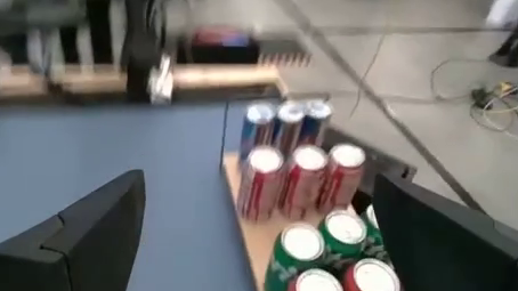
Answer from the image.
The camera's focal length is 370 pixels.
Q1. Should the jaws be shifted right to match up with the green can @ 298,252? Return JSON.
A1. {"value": true}

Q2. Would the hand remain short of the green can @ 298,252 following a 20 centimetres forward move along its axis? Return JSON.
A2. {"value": true}

